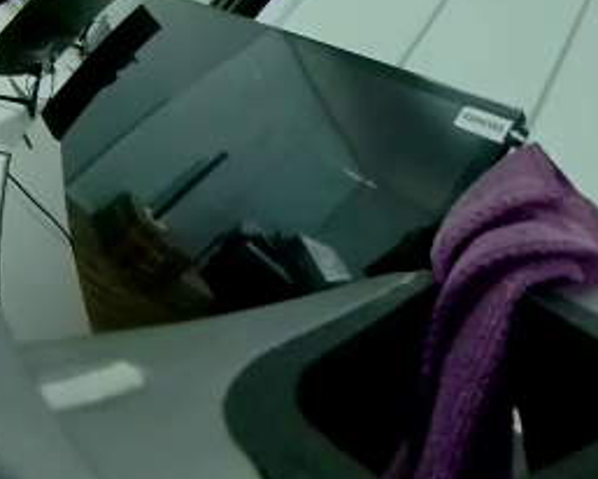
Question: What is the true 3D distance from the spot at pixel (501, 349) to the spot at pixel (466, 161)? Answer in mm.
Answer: 67 mm

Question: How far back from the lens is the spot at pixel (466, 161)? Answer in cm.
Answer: 12 cm

